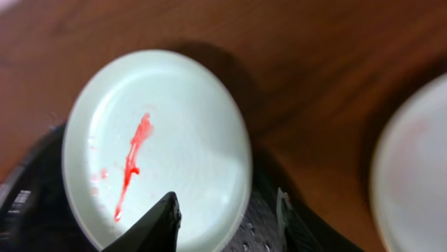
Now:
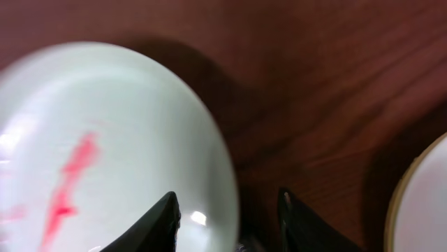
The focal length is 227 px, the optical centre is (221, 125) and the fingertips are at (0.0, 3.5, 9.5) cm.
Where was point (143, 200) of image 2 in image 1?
[185, 162]
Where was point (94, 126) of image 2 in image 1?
[148, 110]
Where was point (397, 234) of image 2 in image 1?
[382, 178]
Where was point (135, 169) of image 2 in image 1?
[179, 141]
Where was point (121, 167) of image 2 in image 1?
[169, 141]
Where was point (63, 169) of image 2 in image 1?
[132, 141]
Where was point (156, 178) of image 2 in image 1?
[194, 146]
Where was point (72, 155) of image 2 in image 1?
[137, 132]
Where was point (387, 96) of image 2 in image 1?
[380, 67]
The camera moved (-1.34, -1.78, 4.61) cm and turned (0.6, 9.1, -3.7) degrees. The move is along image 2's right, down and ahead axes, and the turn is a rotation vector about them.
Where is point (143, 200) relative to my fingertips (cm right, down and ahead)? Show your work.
In image 1: (185, 162)
Lens distortion: small
With the camera's turn undone = (185, 162) rotated by (-0.6, -9.1, 3.7) degrees = (144, 162)
Shift in y = 162 - 200 = -38 px
Pixels from centre = 162 - 125 = 37 px
Depth = (focal length * move down - pixels from centre * move ahead) / shift = (227 * (-1.78) - 37 * 4.61) / (-38) = (-404.06 - 170.57) / (-38) = -574.63 / (-38) = 15.1 cm
Right of the camera = (x - centre x) * depth / focal length = (143 - 221) * 15.1 / 227 = -5.2 cm
Down from the camera = (y - centre y) * depth / focal length = (200 - 125) * 15.1 / 227 = 5.0 cm
Offset = (right, down, depth) - fingertips = (-5.2, 5.0, 15.1) - (0.0, 3.5, 9.5) = (-5.2, 1.5, 5.6) cm
Is that point where the fingertips would close? no
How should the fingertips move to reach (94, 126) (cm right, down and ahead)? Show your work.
In image 1: (148, 110)
Lens distortion: small
With the camera's turn undone = (148, 110) rotated by (-0.6, -9.1, 3.7) degrees = (107, 105)
Shift in y = 105 - 126 = -21 px
Pixels from centre = 105 - 125 = -20 px
Depth = (focal length * move down - pixels from centre * move ahead) / shift = (227 * (-1.78) - (-20) * 4.61) / (-21) = (-404.06 - (-92.2)) / (-21) = -311.86 / (-21) = 14.9 cm
Right of the camera = (x - centre x) * depth / focal length = (94 - 221) * 14.9 / 227 = -8.3 cm
Down from the camera = (y - centre y) * depth / focal length = (126 - 125) * 14.9 / 227 = 0.1 cm
Offset = (right, down, depth) - fingertips = (-8.3, 0.1, 14.9) - (0.0, 3.5, 9.5) = (-8.3, -3.4, 5.4) cm
Is that point where the fingertips would close? no
